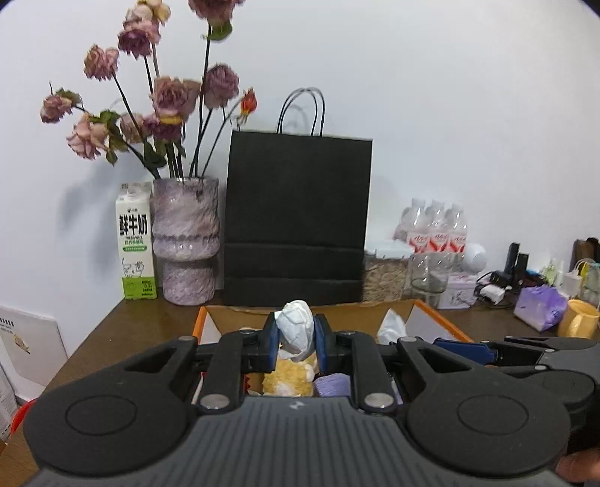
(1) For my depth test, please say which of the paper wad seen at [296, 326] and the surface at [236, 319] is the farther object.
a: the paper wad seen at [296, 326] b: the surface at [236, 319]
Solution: b: the surface at [236, 319]
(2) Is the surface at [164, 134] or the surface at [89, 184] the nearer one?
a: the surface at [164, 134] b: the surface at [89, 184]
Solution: a: the surface at [164, 134]
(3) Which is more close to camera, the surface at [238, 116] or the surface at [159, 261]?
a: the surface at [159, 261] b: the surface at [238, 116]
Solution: b: the surface at [238, 116]
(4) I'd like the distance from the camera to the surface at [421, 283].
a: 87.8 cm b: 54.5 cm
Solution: b: 54.5 cm
